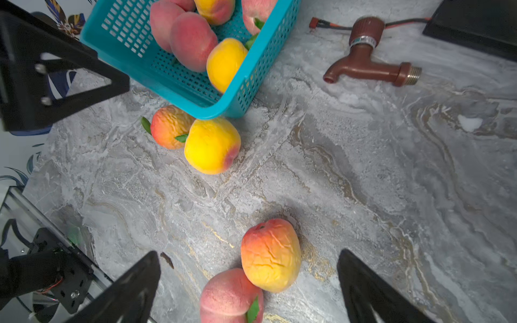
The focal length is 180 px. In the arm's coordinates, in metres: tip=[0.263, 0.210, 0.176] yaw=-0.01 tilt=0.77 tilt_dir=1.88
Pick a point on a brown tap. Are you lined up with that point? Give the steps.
Brown tap: at (356, 65)
Spot straight below the gripper: (281, 234)
Error right in the image ≈ 0.104 m
Error up in the image ≈ 0.200 m
Image right, in the arm's axes = (cos(yaw), sin(yaw)) = (cos(-0.01), sin(-0.01)) = (1.000, -0.010)
Image up, in the arm's axes = (-sin(yaw), cos(yaw)) = (0.010, 1.000)
Move = error right × image right + error up × image up = 0.104 × (1.000, -0.010) + 0.200 × (0.010, 1.000) = (0.106, 0.199) m
Target = tip + move = (0.263, 0.210) + (0.106, 0.199) = (0.369, 0.409) m
Length of the move = √(0.106² + 0.199²) = 0.225 m
Lined up (within 0.02 m)? 0.225 ≥ 0.02, so no
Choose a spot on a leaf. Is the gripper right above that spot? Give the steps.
Leaf: at (252, 313)
Spot straight below the gripper: (281, 234)
Error right in the image ≈ -0.033 m
Error up in the image ≈ -0.075 m
Image right, in the arm's axes = (cos(yaw), sin(yaw)) = (cos(-0.01), sin(-0.01)) = (1.000, -0.010)
Image up, in the arm's axes = (-sin(yaw), cos(yaw)) = (0.010, 1.000)
Move = error right × image right + error up × image up = -0.033 × (1.000, -0.010) + (-0.075) × (0.010, 1.000) = (-0.034, -0.075) m
Target = tip + move = (0.263, 0.210) + (-0.034, -0.075) = (0.229, 0.135) m
Length of the move = √((-0.034)² + (-0.075)²) = 0.082 m
Lined up (within 0.02 m)? 0.082 ≥ 0.02, so no
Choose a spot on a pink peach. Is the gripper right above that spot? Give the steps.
Pink peach: at (192, 39)
Spot straight below the gripper: (281, 234)
Error right in the image ≈ -0.122 m
Error up in the image ≈ 0.257 m
Image right, in the arm's axes = (cos(yaw), sin(yaw)) = (cos(-0.01), sin(-0.01)) = (1.000, -0.010)
Image up, in the arm's axes = (-sin(yaw), cos(yaw)) = (0.010, 1.000)
Move = error right × image right + error up × image up = -0.122 × (1.000, -0.010) + 0.257 × (0.010, 1.000) = (-0.119, 0.258) m
Target = tip + move = (0.263, 0.210) + (-0.119, 0.258) = (0.144, 0.468) m
Length of the move = √((-0.119)² + 0.258²) = 0.284 m
Lined up (within 0.02 m)? 0.284 ≥ 0.02, so no
